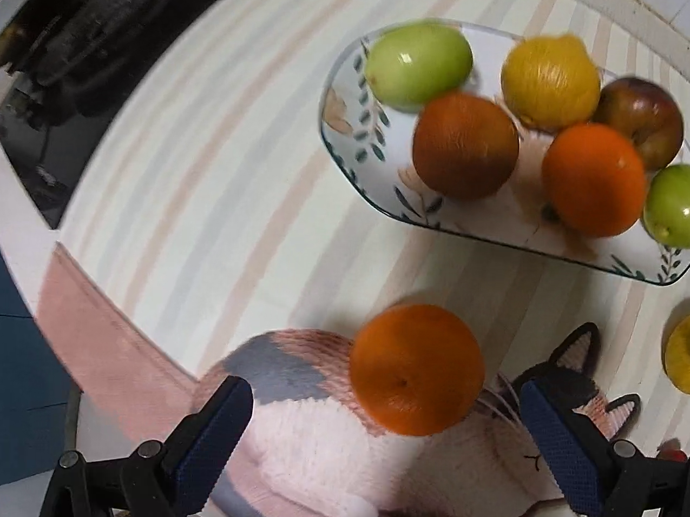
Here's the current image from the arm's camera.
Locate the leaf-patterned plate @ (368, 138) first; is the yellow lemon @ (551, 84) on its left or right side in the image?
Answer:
Right.
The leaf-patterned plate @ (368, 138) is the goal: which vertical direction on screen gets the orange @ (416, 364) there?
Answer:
Up.
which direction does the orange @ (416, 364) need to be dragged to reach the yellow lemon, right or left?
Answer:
Right.
